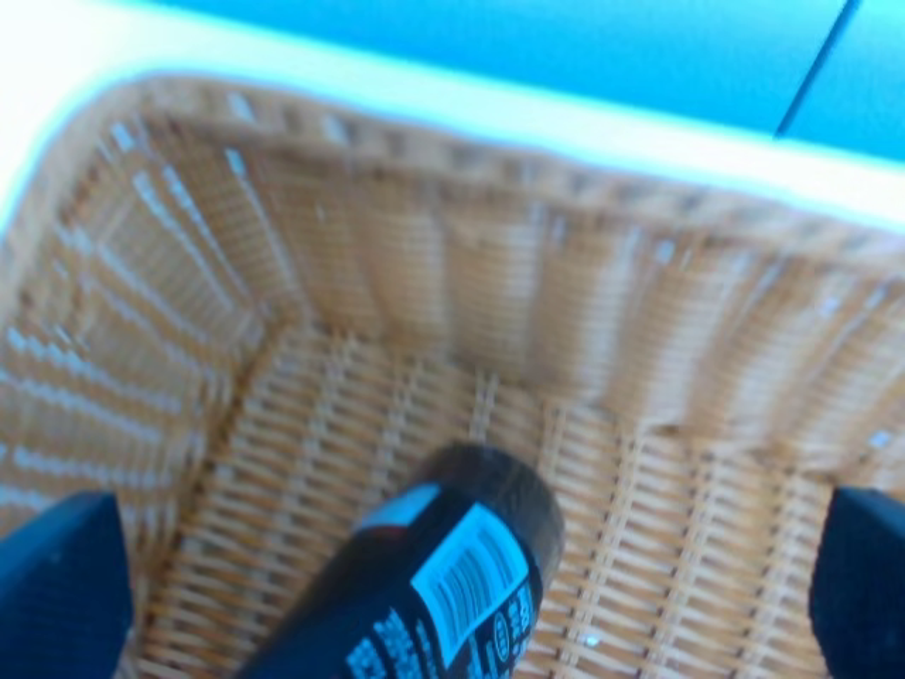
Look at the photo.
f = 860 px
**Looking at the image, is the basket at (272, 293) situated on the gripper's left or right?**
Left, that's it.

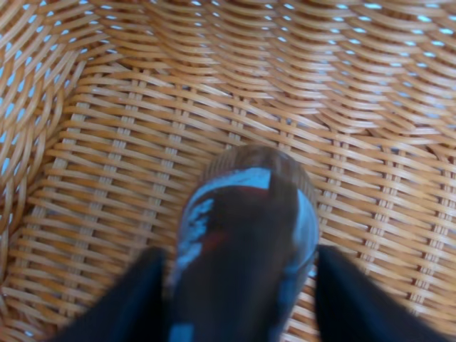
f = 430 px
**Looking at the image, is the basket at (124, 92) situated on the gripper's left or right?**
Left, that's it.

